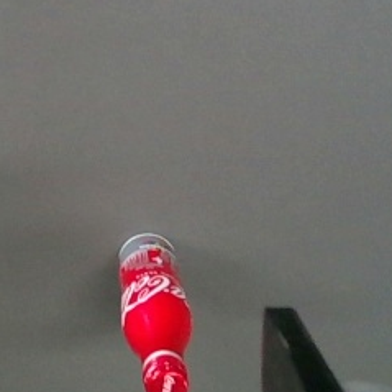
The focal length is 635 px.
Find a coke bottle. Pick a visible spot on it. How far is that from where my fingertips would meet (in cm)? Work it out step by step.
Where the fingertips would meet: at (69, 319), depth ≈ 15.5 cm
Coke bottle: at (153, 324), depth ≈ 43.9 cm
Ahead = object depth − fingertip depth = 43.9 − 15.5 = 28.4 cm
Right of the fingertips ≈ 4.0 cm
Down from the fingertips ≈ 10.1 cm
Straight-line distance = √(ahead² + right² + down²) = √(28.4² + 4.0² + 10.1²) = 30.4 cm
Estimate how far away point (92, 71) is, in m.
0.54
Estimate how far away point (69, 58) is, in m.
0.54
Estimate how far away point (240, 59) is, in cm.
54.5
